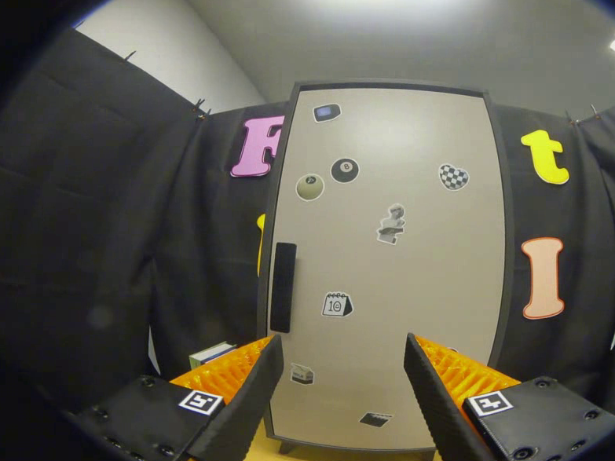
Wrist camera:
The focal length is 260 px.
Estimate the distance that separates the lowest near column 375, row 418 and the point at column 252, row 265.
27.0 inches
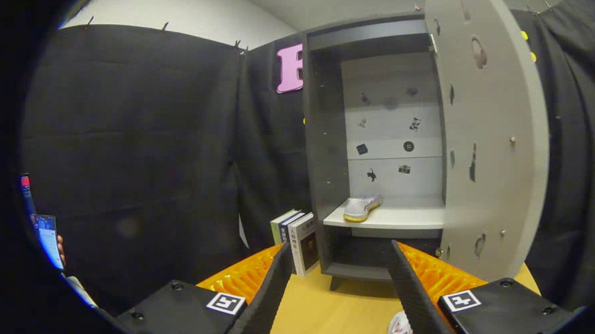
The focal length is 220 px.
Estimate the distance that separates the point at column 430, row 25 and the point at column 359, row 90.
16.6 inches
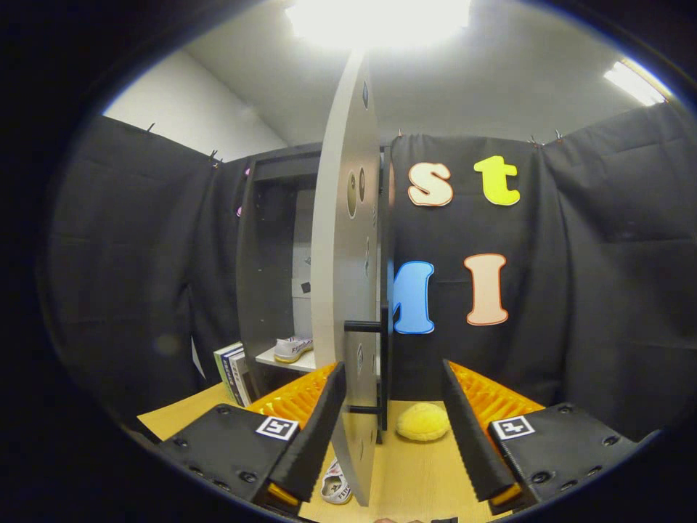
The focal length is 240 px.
Estimate the distance that separates the cabinet near column 268, row 269 and the point at column 229, row 366.
16.5 inches
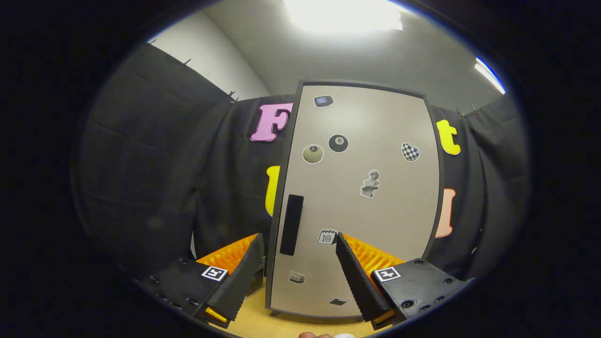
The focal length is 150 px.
Estimate the distance that separates the shoe cabinet near column 361, row 197 and the black vertical handle near column 291, row 225.
6.0 inches
